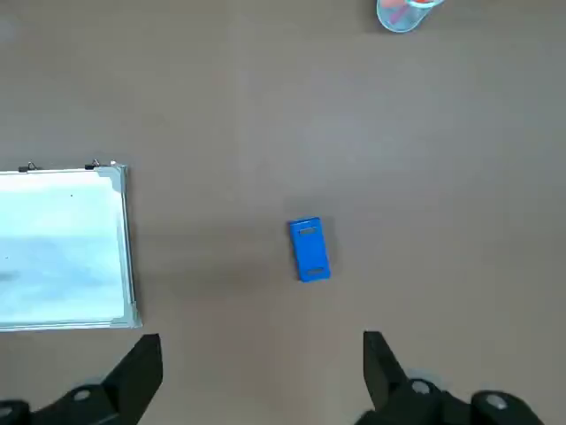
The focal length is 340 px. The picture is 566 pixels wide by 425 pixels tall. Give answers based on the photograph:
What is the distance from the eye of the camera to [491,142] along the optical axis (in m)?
0.60

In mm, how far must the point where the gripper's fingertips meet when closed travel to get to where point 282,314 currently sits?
503

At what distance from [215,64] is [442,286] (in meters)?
0.57

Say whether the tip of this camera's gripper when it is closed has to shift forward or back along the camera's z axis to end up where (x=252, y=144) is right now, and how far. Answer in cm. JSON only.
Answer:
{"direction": "forward", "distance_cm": 45.0}

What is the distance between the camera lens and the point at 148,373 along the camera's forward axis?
0.408 ft

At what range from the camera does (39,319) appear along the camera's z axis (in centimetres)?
63.6

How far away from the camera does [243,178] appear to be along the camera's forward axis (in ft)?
2.01

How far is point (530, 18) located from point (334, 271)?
1.800ft

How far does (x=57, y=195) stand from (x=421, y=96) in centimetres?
66.8

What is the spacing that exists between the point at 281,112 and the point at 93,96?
0.33 m

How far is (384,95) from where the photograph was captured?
0.60 metres

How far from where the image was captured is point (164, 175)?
0.61 m

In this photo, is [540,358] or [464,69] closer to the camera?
[464,69]

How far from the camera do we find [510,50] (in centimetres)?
58.6

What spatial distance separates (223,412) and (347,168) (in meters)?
0.52

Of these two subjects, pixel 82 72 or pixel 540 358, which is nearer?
pixel 82 72

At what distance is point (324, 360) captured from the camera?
650 mm

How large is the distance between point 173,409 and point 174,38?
68.8cm

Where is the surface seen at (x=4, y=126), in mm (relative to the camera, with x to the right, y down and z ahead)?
(-496, -156, 604)

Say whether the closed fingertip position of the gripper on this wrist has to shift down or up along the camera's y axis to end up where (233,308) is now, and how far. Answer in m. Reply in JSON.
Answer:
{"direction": "down", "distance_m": 0.122}

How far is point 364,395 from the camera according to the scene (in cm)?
65.6

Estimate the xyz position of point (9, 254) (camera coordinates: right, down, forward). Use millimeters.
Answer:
(-502, 74, 620)

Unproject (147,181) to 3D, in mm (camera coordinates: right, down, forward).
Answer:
(-246, -59, 614)

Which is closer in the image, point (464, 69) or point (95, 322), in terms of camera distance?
point (464, 69)

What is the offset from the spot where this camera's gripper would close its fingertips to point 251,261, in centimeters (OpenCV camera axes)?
(-5.1, 3.3, 47.3)
